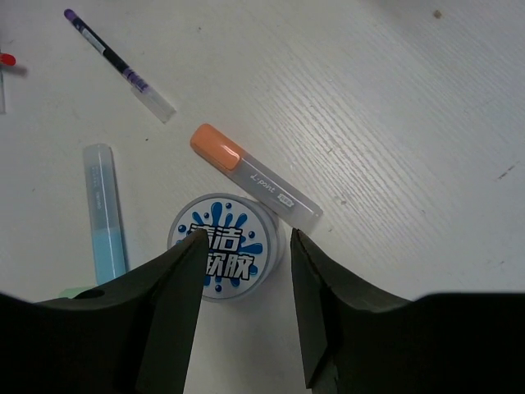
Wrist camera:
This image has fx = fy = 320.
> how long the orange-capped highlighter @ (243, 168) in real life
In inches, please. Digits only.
4.6
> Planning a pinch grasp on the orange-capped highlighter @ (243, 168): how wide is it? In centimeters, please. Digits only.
2.4
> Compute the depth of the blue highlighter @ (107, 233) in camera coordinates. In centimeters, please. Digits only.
25.9
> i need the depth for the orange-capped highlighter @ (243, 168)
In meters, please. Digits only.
0.244
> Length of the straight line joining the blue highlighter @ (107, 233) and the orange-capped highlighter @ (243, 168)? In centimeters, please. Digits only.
12.3
